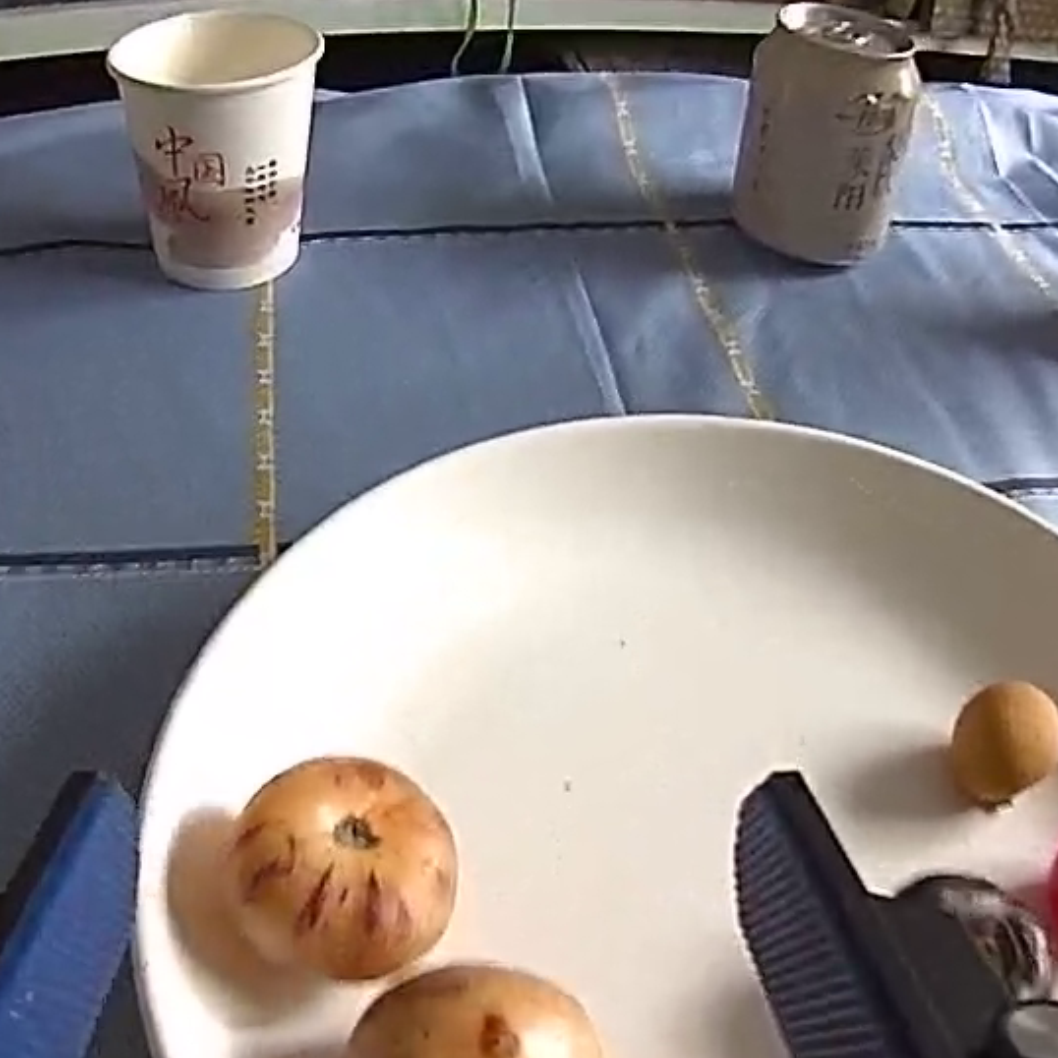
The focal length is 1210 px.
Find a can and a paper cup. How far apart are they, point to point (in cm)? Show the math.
Can: pixel (828, 132), depth: about 40.8 cm
Paper cup: pixel (213, 148), depth: about 37.8 cm
Gap across the image: about 21.5 cm
Depth gap = 40.8 - 37.8 = 3.0 cm
Distance = sqrt(gap across the image^2 + depth gap^2) = sqrt(21.5^2 + 3.0^2) = 21.7 cm
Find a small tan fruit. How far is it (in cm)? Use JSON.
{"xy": [1005, 740], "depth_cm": 25.1}
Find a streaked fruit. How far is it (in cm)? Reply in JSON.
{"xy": [345, 866], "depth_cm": 20.8}
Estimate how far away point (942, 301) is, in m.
0.438
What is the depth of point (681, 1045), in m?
0.219
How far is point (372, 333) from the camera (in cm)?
40.5
